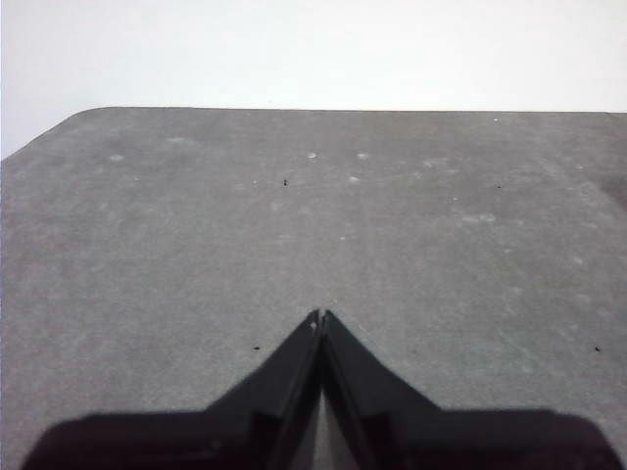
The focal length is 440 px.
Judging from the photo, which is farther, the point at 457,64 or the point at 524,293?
the point at 457,64

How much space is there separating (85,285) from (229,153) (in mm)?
276

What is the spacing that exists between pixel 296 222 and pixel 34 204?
0.259 m

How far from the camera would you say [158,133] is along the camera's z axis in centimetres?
61.9

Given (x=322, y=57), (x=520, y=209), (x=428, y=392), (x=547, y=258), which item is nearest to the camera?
(x=428, y=392)

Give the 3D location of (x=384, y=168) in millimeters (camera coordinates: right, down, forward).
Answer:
(75, -79, 527)

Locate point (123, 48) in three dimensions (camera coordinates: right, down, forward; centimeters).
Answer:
(-29.9, -28.5, 68.0)

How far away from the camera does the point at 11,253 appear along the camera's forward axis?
366 mm

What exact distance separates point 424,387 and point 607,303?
0.168 m

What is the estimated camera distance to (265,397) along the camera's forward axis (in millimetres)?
83

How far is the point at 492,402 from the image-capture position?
249mm

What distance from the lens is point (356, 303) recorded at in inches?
12.58

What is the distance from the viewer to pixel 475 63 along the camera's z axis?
69.6cm

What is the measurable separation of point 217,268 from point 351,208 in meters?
0.155

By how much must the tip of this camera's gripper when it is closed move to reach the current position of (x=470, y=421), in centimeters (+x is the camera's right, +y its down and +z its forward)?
(1.9, -0.4, -7.7)

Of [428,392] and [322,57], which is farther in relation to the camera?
[322,57]

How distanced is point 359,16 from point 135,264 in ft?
1.660

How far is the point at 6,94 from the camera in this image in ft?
2.322

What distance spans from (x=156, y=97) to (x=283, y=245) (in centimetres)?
46.8

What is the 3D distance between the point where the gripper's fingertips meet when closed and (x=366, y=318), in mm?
178

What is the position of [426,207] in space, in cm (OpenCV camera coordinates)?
(10.6, -2.9, 44.8)

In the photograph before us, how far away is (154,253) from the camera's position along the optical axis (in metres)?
0.369

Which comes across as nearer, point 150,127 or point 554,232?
point 554,232

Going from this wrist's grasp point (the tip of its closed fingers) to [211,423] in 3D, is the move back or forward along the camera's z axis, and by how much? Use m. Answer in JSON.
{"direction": "back", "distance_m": 0.077}

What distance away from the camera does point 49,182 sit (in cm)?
48.1

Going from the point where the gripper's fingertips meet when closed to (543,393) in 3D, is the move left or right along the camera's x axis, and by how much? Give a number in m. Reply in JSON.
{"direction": "right", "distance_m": 0.127}

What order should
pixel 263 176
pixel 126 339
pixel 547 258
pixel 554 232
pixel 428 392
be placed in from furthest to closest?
pixel 263 176 → pixel 554 232 → pixel 547 258 → pixel 126 339 → pixel 428 392
